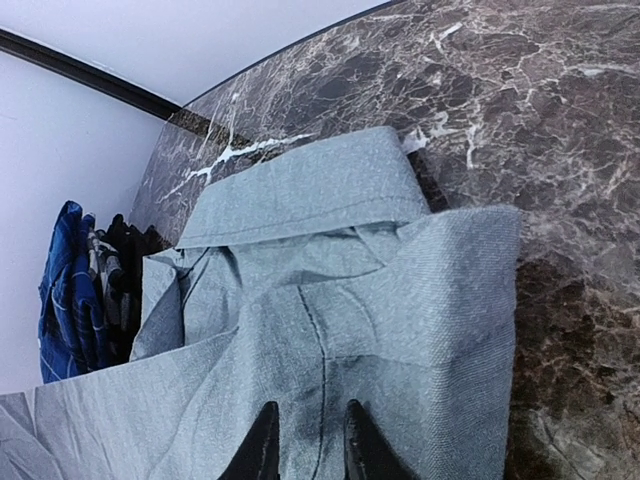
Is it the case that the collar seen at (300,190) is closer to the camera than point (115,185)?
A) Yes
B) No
A) Yes
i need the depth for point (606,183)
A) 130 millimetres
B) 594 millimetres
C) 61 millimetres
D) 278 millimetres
C) 61 millimetres
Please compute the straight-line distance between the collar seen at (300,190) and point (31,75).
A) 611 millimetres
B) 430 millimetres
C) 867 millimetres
A) 611 millimetres
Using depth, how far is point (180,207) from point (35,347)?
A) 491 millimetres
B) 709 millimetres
A) 491 millimetres
